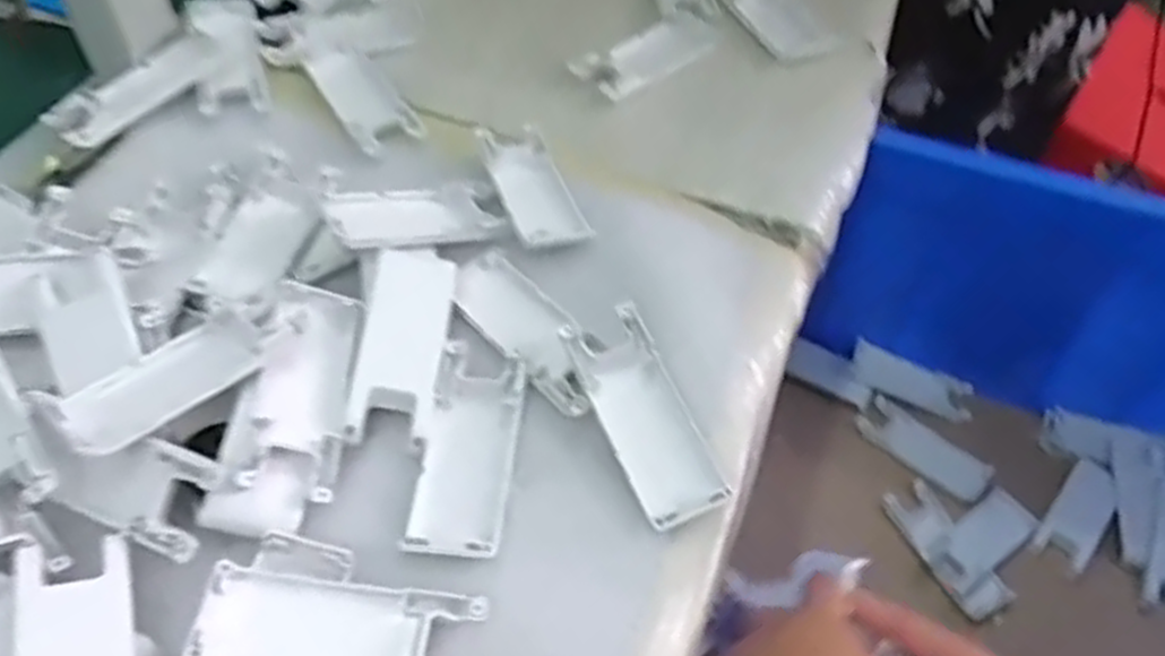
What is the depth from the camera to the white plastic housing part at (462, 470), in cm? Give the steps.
Edge pixels: (513, 362), (471, 558)
Actual span across the line of sight ~ 8.9 cm
Apparent span = sqrt((513 - 471)**2 + (558 - 362)**2) = 200 px
Focal length ~ 910 px
Distance = focal length * actual span / apparent span = 910 * 8.9 / 200 = 40.5 cm
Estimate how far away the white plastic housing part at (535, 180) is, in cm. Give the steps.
Edge pixels: (486, 129), (554, 247)
Actual span across the line of sight ~ 7.7 cm
Apparent span = sqrt((554 - 486)**2 + (247 - 129)**2) = 136 px
Distance = focal length * actual span / apparent span = 910 * 7.7 / 136 = 51.5 cm
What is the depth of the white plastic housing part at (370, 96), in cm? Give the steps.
Edge pixels: (303, 60), (376, 154)
Actual span across the line of sight ~ 7.3 cm
Apparent span = sqrt((376 - 303)**2 + (154 - 60)**2) = 119 px
Distance = focal length * actual span / apparent span = 910 * 7.3 / 119 = 55.8 cm
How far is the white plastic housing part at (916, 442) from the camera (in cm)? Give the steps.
Edge pixels: (863, 410), (985, 490)
Actual span across the line of sight ~ 12.2 cm
Apparent span = sqrt((985 - 863)**2 + (490 - 410)**2) = 146 px
Distance = focal length * actual span / apparent span = 910 * 12.2 / 146 = 76.0 cm
